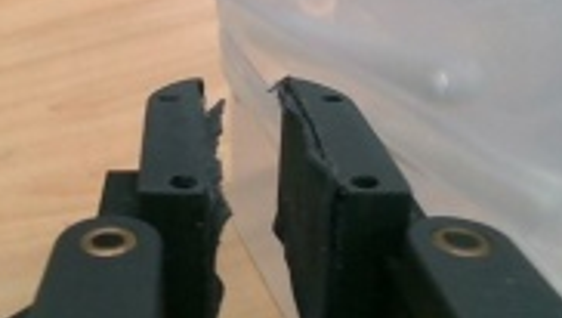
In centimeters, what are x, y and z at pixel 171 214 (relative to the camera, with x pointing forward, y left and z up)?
(7.7, 1.3, -0.6)

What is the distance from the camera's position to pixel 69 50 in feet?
1.277

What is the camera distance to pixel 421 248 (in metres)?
0.073

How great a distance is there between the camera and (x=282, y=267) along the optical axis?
0.296 m

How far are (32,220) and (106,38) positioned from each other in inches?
5.60

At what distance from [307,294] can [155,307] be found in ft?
0.106

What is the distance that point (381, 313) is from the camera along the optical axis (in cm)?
8.3

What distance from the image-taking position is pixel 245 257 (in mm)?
300

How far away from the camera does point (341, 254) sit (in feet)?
0.263

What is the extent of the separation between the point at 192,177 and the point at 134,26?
350mm

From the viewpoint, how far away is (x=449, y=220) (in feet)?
0.256

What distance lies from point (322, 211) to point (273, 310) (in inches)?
8.29

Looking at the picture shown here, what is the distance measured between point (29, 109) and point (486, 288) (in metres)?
0.328

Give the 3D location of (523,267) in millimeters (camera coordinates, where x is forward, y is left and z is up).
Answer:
(71, -23, -10)

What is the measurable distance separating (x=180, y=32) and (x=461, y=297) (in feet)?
1.193

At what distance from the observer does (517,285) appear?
0.068 metres

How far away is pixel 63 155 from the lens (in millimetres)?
332

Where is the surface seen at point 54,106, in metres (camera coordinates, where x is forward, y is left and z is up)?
(0.355, 0.125, 0.028)
